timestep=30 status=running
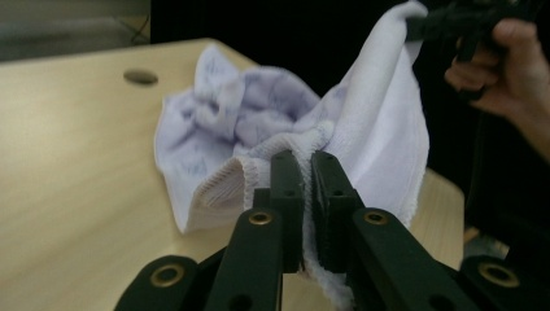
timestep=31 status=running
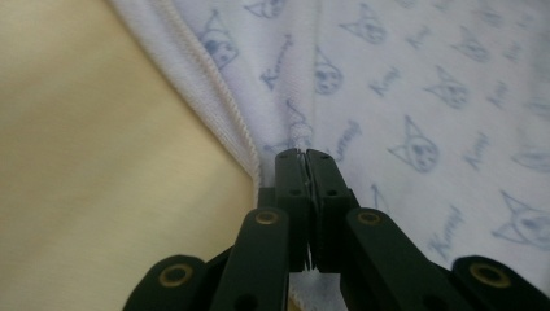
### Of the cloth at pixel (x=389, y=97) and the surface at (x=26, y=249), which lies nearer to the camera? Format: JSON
{"answer": "surface at (x=26, y=249)"}

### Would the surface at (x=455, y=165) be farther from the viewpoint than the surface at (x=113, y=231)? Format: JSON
{"answer": true}

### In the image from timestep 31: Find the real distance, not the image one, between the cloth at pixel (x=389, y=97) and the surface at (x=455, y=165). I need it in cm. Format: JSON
{"answer_cm": 5.7}

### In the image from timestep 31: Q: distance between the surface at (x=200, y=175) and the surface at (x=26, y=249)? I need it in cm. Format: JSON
{"answer_cm": 6.6}

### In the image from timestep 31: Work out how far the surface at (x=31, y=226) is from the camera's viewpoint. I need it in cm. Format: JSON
{"answer_cm": 10.3}

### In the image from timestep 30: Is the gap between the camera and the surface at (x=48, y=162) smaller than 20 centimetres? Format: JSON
{"answer": false}

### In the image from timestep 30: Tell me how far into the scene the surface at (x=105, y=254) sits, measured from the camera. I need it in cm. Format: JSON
{"answer_cm": 21.6}

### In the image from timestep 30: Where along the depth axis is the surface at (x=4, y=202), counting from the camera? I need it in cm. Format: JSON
{"answer_cm": 22.0}

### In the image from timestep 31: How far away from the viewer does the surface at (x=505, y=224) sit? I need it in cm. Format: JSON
{"answer_cm": 16.6}

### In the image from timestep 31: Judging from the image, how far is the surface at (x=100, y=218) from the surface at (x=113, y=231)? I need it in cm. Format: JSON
{"answer_cm": 0.7}

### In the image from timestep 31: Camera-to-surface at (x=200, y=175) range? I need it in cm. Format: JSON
{"answer_cm": 12.7}

